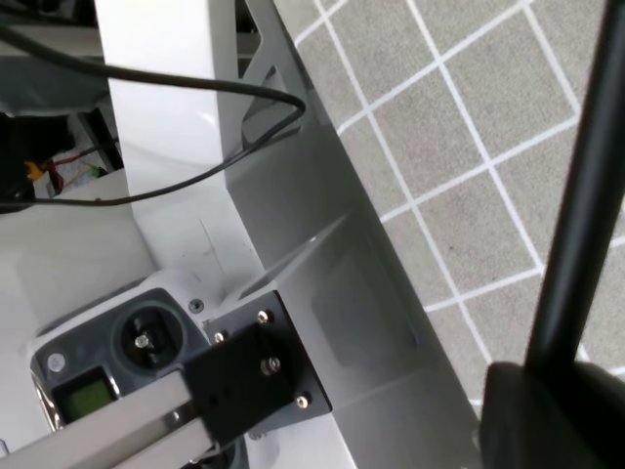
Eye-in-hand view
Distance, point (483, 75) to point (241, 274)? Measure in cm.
About 19.0 cm
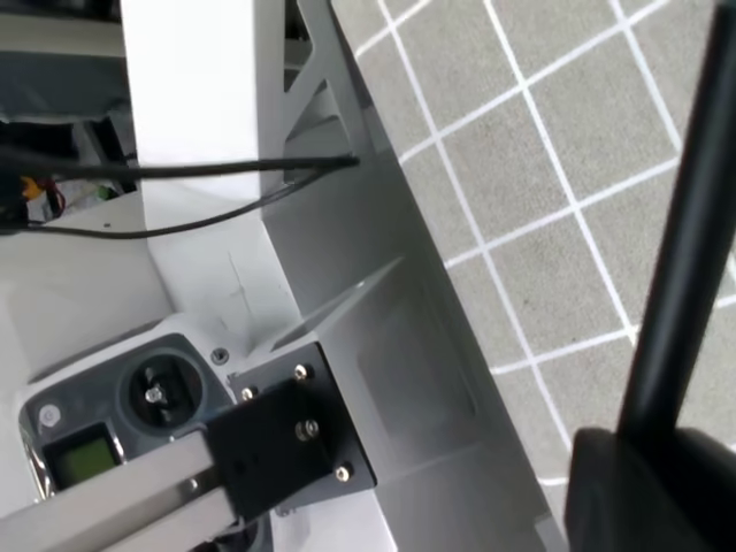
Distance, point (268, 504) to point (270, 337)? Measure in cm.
About 11.7 cm
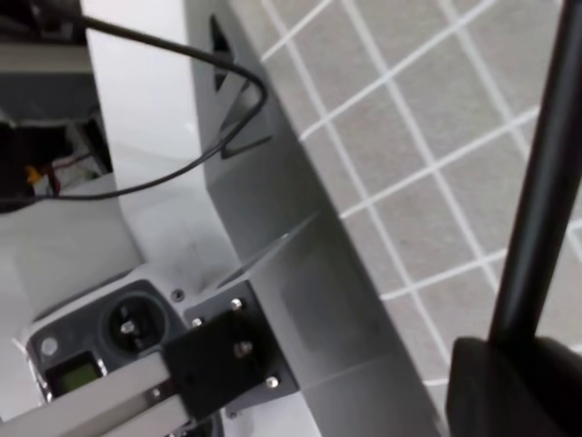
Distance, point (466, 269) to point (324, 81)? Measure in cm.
About 12.8 cm
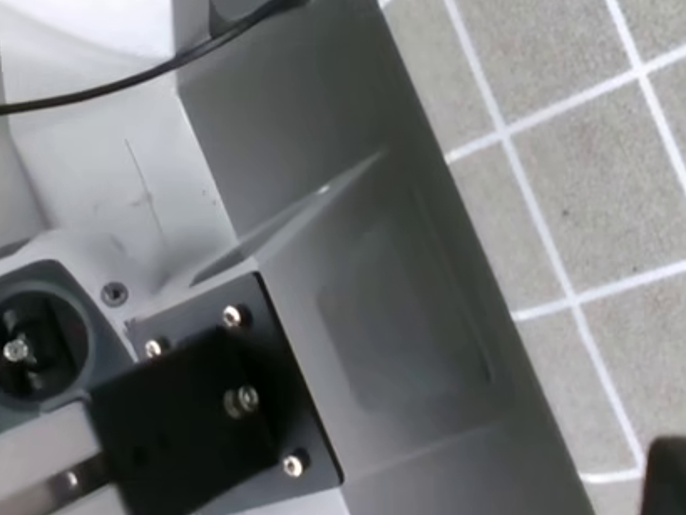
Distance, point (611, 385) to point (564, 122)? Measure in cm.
About 7.5 cm
